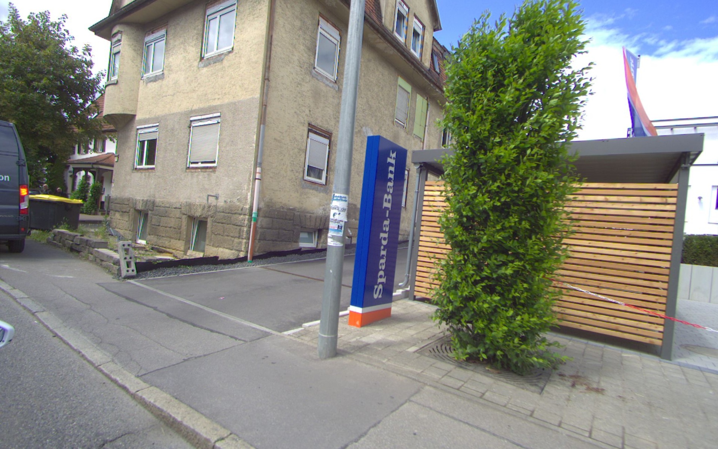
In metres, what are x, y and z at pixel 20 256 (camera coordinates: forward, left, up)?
(7.99, 7.36, -0.45)

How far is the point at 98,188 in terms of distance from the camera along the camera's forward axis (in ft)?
80.6

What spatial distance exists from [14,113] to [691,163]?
20.3m

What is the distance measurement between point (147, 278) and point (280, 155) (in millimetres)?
4668

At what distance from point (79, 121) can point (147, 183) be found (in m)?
8.52

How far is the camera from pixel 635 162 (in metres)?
5.52

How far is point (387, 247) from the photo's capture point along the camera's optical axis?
531 centimetres

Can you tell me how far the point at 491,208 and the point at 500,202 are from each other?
0.32 ft

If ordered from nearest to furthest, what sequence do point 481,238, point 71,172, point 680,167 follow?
1. point 481,238
2. point 680,167
3. point 71,172

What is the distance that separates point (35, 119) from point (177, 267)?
478 inches

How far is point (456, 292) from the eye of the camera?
4.04 meters

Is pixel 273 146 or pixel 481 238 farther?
pixel 273 146

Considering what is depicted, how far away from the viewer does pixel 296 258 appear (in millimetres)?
10838

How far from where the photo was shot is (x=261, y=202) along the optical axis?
9979 millimetres

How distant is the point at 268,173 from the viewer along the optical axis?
10029 millimetres

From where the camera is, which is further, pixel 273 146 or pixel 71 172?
pixel 71 172

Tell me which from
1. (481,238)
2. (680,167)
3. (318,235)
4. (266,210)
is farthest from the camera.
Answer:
(318,235)

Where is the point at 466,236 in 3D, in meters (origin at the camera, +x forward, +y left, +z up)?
(3.95, -1.13, -0.02)

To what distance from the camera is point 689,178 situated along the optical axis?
4737 millimetres

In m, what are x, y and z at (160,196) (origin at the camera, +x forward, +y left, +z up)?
(12.33, 6.68, 1.21)

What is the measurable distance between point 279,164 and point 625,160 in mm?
7913

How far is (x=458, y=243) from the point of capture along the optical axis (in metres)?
4.03

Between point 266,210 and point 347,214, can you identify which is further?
point 266,210
